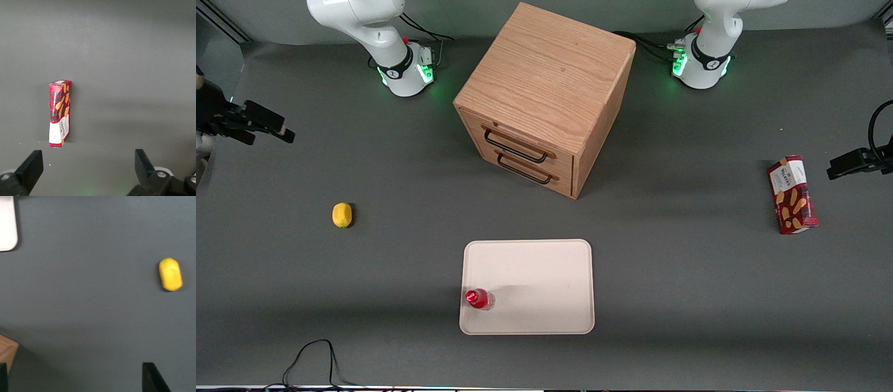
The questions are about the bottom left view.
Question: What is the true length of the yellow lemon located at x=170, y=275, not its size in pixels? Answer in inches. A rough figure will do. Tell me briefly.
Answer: Roughly 3 inches.

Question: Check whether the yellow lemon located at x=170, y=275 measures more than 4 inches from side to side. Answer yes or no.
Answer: No

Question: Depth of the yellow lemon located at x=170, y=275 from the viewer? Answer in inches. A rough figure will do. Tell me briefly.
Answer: About 22 inches.

